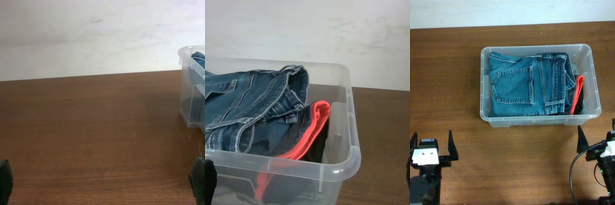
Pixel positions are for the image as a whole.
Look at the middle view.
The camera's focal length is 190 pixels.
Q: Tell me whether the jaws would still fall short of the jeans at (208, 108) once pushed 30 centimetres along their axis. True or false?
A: false
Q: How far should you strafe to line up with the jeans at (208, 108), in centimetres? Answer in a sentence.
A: The arm's lateral step to align the jaws with the jeans at (208, 108) is 13.6 centimetres to the left.
